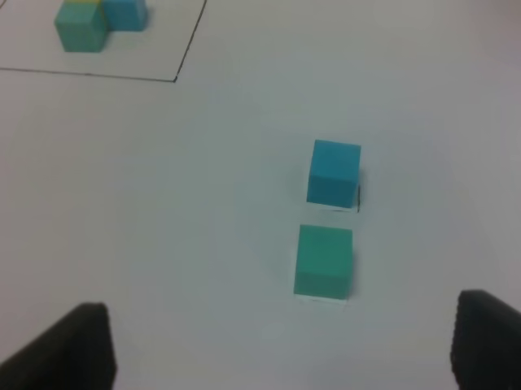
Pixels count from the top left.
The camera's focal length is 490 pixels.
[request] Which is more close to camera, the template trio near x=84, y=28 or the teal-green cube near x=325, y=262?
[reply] the teal-green cube
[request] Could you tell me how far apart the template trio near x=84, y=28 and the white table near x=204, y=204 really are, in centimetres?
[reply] approximately 26.2 centimetres
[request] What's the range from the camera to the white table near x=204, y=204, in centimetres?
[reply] approximately 43.9 centimetres
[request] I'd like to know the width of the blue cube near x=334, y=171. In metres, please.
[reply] approximately 0.041 metres
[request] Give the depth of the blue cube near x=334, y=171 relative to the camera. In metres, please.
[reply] approximately 0.412 metres
